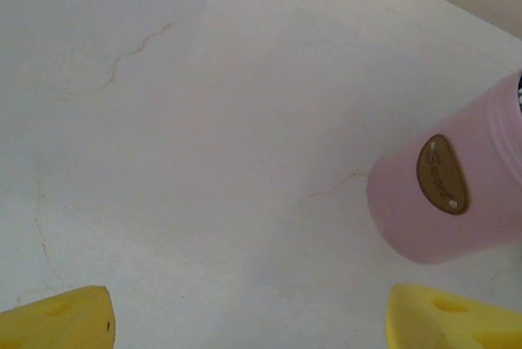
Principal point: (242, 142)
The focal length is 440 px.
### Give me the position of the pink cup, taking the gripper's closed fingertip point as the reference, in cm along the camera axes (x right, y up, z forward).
(14.7, 0.6, 19.0)

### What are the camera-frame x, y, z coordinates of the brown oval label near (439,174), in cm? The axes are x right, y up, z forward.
(13.7, -2.2, 30.5)

